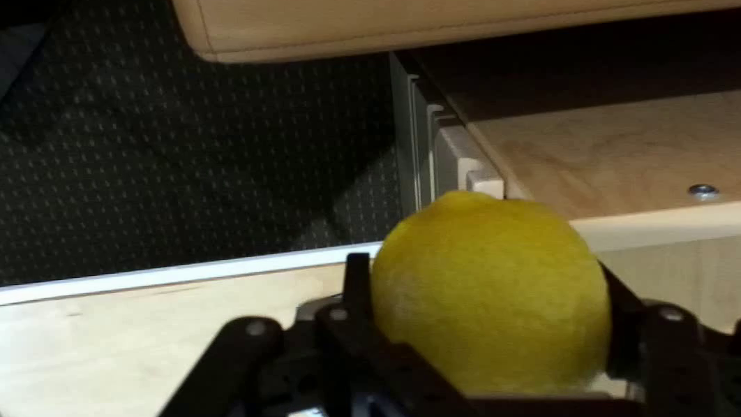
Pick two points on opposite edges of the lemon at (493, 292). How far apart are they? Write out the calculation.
True span ≈ 6.1 cm
Edge pixels: (373, 294), (606, 291)
Span in pixels = √((606 − 373)² + (294 − 291)²) = 233 px
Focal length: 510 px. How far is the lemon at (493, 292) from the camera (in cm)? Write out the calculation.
Depth = focal length × true span / span in pixels = 510 × 6.1 / 233 = 13.4 cm
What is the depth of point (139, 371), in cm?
30.9
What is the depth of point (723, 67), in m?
0.442
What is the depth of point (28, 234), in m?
1.056
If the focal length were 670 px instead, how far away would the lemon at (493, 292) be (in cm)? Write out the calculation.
Depth = focal length × true span / span in pixels = 670 × 6.1 / 233 = 17.5 cm
